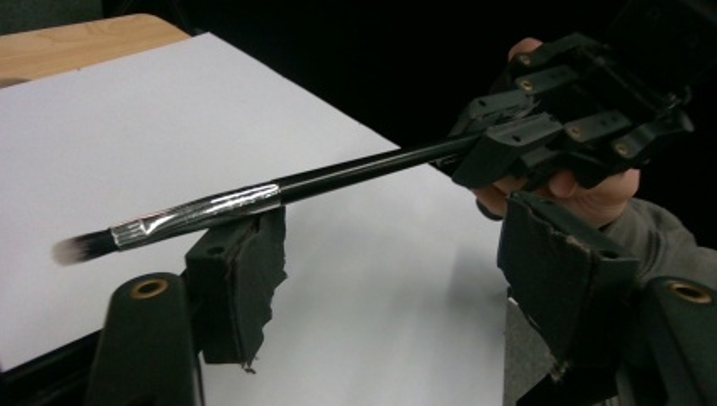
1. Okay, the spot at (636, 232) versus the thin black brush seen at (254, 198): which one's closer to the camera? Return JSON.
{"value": "thin black brush seen at (254, 198)"}
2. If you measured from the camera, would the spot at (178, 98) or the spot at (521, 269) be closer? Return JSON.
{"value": "spot at (521, 269)"}
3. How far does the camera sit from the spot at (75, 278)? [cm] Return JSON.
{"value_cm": 23.3}
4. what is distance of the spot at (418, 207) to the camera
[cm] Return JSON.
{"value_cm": 44.2}
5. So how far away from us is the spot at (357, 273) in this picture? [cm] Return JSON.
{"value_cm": 33.4}
